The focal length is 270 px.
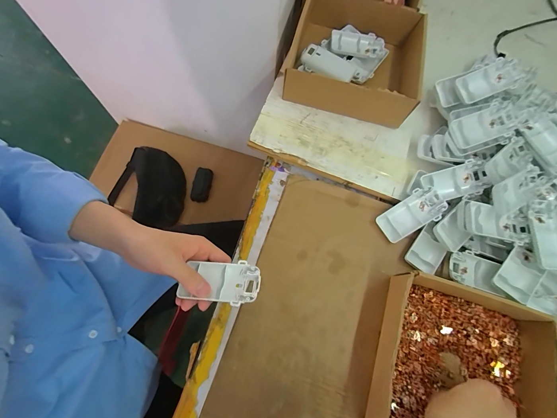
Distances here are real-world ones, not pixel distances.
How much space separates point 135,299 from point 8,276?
19.5 centimetres

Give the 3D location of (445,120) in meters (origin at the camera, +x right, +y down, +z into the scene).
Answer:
(0.284, -0.151, 0.461)

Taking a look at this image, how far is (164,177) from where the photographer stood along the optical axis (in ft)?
2.727

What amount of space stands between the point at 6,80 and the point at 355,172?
5.145ft

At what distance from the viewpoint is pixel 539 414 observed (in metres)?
0.307

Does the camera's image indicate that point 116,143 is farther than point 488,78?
Yes

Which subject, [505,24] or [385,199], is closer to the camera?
[385,199]

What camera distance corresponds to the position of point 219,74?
0.543 meters

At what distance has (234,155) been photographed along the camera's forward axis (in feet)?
2.899

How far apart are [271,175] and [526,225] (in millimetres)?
373

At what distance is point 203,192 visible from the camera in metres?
0.821

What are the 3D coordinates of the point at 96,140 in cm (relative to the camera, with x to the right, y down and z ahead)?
(-79.7, -30.1, 118.6)

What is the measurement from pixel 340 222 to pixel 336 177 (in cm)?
7.1

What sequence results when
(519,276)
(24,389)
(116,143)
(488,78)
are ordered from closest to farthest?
(24,389)
(519,276)
(488,78)
(116,143)

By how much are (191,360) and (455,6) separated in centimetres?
81.7

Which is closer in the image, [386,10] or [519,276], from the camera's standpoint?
[519,276]

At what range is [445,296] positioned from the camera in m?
0.367

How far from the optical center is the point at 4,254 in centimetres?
29.3

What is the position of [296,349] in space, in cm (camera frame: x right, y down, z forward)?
(2.4, 18.7, 36.0)

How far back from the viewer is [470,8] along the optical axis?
0.557 meters

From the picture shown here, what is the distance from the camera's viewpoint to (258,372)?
1.144 feet

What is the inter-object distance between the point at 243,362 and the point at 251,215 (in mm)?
202

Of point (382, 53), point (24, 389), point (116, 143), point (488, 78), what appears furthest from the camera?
point (116, 143)
